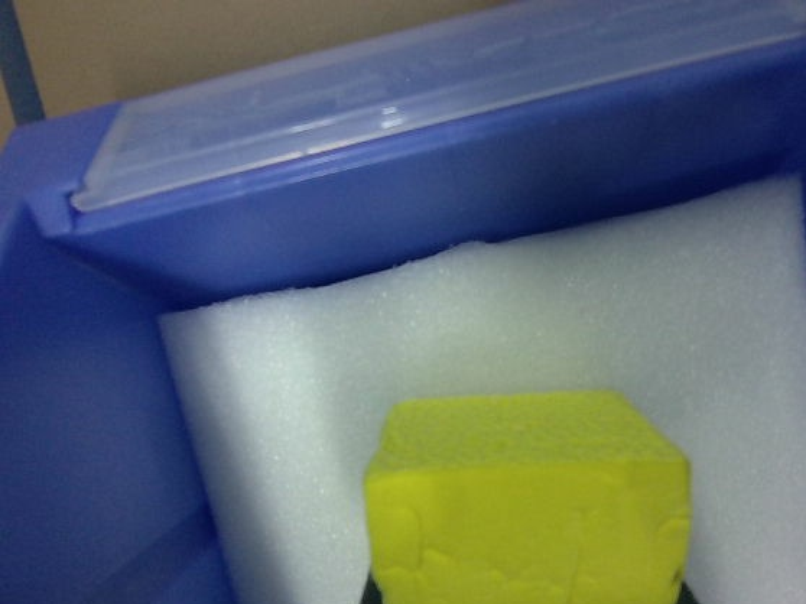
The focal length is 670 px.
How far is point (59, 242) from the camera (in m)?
0.15
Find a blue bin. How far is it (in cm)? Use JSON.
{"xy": [117, 596], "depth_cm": 14.7}
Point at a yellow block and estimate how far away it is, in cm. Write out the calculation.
Pixel: (527, 513)
Opposite edges: (371, 542), (686, 542)
Size in the image = 686 - 371 = 315 px
True size ≈ 5.9 cm
Distance = focal length × true size / size in the image = 670 × 5.9 / 315 = 12.5 cm
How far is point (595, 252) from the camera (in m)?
0.18
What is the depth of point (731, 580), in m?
0.19
